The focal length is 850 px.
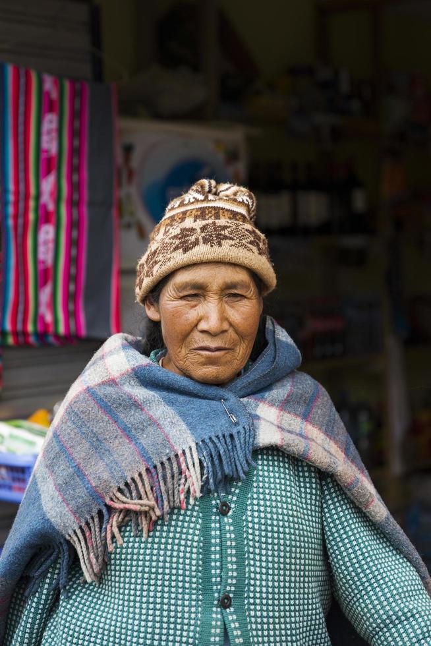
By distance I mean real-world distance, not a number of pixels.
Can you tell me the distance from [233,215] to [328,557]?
0.69 meters

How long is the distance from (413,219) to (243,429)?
361 centimetres

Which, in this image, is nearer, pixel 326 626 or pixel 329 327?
pixel 326 626

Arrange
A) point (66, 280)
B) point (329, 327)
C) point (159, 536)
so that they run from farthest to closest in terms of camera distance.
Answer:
point (329, 327) → point (66, 280) → point (159, 536)

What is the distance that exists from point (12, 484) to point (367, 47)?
3886 millimetres

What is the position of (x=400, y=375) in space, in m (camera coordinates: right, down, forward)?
(1.04, 0.29, 4.79)

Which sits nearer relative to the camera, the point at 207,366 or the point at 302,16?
the point at 207,366

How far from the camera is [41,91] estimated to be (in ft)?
9.66

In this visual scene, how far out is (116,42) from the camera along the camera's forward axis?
4.00 m

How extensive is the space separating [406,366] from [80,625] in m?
4.15

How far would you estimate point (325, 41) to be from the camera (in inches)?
194

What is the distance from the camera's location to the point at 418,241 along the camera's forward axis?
16.5 ft

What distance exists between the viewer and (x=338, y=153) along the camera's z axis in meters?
4.99

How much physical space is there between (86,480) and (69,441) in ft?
0.31

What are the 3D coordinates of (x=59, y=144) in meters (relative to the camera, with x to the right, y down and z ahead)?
(-0.55, -0.63, 3.00)

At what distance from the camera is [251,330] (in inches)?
64.0

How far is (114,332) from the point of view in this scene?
3.10 m

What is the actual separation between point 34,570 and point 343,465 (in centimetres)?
62

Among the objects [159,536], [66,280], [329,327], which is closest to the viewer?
[159,536]

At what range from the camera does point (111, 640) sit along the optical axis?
5.01 ft

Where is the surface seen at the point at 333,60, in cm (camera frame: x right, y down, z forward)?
(69, -155, 503)

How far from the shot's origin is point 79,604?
5.26ft

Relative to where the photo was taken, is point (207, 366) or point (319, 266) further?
point (319, 266)
